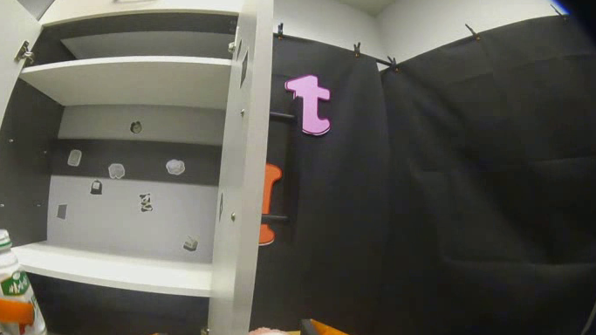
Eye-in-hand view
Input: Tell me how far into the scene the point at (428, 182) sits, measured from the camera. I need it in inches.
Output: 36.9 in
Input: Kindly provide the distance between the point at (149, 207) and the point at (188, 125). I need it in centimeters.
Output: 25.1 cm
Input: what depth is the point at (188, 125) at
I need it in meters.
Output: 0.653 m
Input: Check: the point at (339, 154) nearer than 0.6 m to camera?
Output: no
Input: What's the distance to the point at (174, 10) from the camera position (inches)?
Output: 18.0 in
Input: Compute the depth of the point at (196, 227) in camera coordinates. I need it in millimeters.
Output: 616 mm
